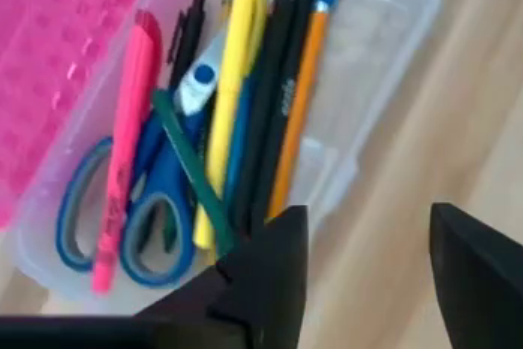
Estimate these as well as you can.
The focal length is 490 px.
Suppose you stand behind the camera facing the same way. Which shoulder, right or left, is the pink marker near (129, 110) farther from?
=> Right
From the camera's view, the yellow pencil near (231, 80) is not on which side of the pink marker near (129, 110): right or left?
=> Left
